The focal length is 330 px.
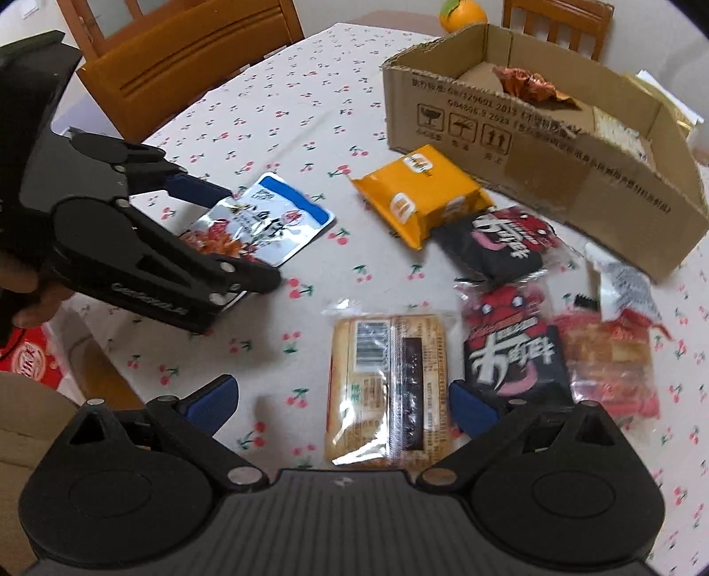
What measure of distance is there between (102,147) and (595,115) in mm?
459

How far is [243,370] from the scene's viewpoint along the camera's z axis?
17.8cm

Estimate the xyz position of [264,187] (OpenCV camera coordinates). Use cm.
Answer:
(-6.1, -8.8, 23.5)

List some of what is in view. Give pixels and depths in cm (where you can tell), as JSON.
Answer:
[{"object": "red pack", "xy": [612, 363], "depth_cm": 12.6}, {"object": "silver pack", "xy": [629, 284]}, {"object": "clear-wrapped bread pack", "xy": [390, 386]}]

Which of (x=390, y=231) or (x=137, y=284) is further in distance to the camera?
(x=390, y=231)

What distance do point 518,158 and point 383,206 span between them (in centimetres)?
9.9

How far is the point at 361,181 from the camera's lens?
204 millimetres

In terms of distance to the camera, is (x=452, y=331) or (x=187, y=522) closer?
(x=187, y=522)

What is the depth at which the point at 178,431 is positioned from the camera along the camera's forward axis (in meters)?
0.070

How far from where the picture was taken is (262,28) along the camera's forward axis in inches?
16.11

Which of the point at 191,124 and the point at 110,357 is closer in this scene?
the point at 110,357

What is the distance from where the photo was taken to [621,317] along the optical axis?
13.4cm

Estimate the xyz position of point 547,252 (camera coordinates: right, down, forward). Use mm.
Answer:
(121, -31, 169)

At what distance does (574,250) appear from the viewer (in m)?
0.190

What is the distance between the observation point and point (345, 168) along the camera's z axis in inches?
9.59

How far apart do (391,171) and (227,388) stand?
0.157 meters

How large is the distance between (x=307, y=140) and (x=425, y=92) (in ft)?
0.397

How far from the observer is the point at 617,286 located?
14.3 centimetres
